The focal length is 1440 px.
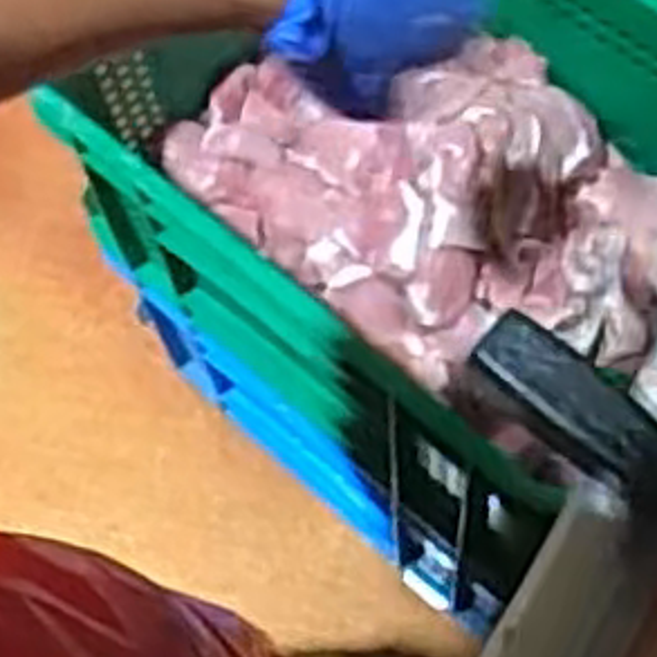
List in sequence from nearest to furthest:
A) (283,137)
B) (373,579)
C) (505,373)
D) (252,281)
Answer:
1. (505,373)
2. (252,281)
3. (283,137)
4. (373,579)

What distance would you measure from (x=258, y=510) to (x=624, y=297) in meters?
0.46

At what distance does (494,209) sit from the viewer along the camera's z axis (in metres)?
1.11

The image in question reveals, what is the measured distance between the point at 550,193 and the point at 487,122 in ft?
0.29

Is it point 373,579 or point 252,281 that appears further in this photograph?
point 373,579

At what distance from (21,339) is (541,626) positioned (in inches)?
42.40

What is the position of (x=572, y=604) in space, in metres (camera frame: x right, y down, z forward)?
(0.088, 0.099, 0.528)

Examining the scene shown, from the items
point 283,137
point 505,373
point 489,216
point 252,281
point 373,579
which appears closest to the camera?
point 505,373

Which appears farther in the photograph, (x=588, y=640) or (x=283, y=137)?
(x=283, y=137)

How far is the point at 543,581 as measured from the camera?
52.6 centimetres

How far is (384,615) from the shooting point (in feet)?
4.58

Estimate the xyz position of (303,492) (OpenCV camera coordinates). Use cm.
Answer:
(-2.4, 16.1, 143.5)

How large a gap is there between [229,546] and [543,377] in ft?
3.21

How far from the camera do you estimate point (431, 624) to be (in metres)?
1.37

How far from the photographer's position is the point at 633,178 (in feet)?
3.96

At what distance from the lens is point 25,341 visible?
1.52 meters

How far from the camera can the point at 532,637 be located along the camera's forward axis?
1.701ft

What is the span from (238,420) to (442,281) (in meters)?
0.42

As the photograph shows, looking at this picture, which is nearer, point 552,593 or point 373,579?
point 552,593

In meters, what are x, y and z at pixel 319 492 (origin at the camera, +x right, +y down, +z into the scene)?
(-0.009, 0.159, 1.424)

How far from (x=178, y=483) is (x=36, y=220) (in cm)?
32.2

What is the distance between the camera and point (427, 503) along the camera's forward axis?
3.657 ft

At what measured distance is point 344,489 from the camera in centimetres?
137.0
